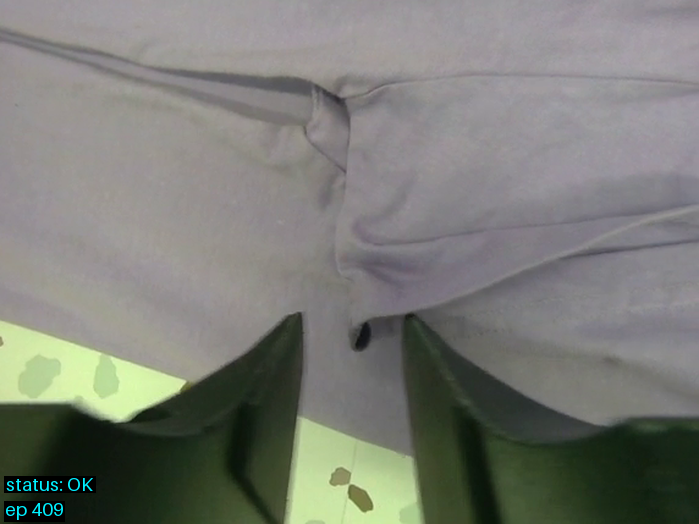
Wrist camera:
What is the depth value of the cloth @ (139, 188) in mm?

196

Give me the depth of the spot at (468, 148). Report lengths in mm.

170

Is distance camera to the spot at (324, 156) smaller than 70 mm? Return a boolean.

false

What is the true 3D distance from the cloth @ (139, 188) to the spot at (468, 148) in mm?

131

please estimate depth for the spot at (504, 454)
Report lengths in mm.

49

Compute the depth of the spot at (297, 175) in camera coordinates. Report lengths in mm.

181

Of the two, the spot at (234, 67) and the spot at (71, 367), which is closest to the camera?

spot at (234, 67)

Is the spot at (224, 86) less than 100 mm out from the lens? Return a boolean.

false

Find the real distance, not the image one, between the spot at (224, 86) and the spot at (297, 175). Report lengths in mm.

44

